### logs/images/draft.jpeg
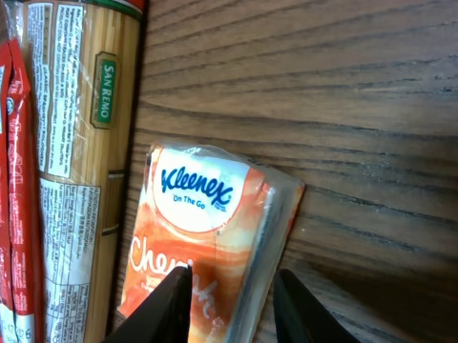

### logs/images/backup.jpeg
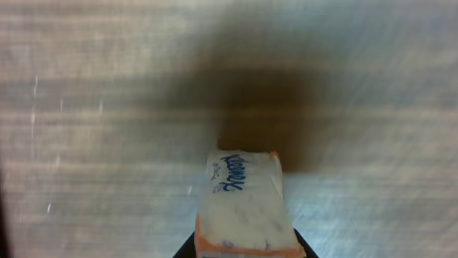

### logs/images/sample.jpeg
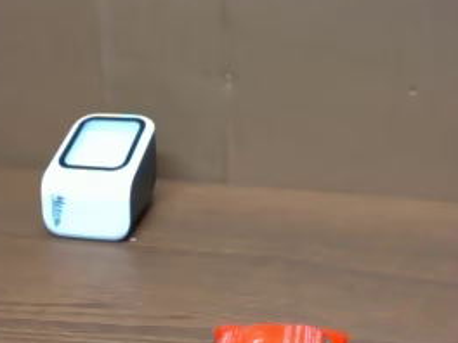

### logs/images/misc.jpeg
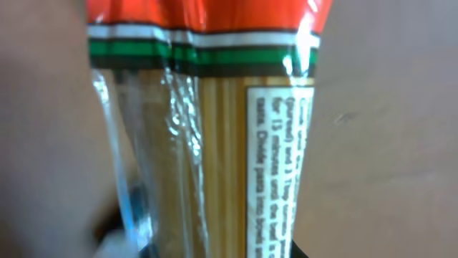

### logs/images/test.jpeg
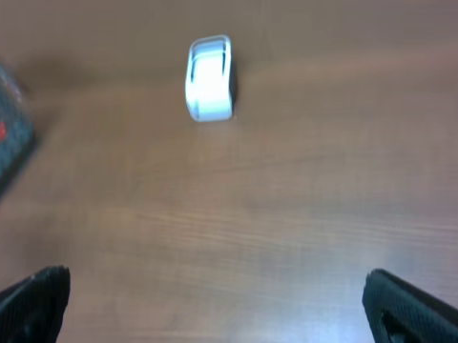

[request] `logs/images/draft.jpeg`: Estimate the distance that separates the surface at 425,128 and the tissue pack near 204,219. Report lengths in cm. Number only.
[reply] 7.1
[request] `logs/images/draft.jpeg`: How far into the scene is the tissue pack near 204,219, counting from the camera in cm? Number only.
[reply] 10.1
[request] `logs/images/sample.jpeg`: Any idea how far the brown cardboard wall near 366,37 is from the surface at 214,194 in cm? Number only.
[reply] 22.8
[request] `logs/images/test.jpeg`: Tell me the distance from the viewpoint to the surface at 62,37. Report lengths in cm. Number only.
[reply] 76.7
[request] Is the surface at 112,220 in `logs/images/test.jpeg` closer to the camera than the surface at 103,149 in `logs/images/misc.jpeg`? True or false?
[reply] False
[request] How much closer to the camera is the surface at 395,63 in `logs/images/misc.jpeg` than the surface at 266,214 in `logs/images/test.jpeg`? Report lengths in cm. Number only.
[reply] 23.3
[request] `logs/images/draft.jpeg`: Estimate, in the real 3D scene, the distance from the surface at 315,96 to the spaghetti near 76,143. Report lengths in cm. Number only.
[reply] 10.4
